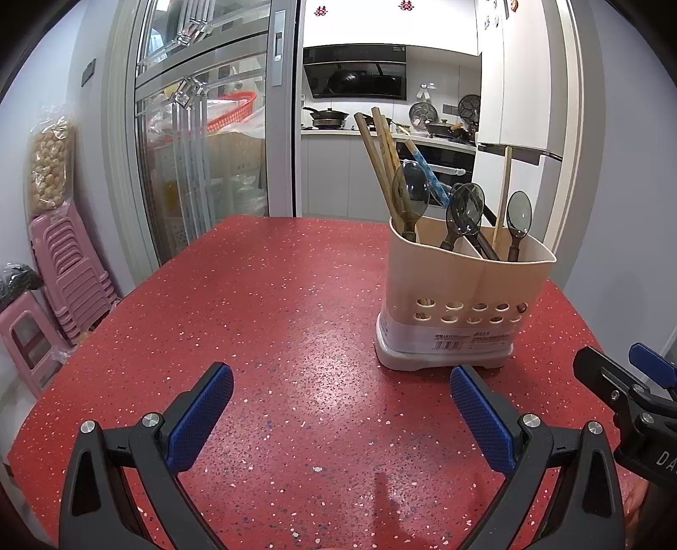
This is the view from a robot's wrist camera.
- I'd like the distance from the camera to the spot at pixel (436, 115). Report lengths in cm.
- Its depth is about 153.2 centimetres.
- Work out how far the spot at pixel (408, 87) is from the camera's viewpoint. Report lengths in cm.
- 170.9 centimetres, roughly.
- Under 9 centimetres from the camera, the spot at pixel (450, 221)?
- No
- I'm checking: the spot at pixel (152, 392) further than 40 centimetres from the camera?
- No
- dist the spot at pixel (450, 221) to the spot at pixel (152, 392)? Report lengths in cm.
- Roughly 33.8 centimetres in a straight line.
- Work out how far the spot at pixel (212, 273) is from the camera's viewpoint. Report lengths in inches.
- Around 15.5 inches.
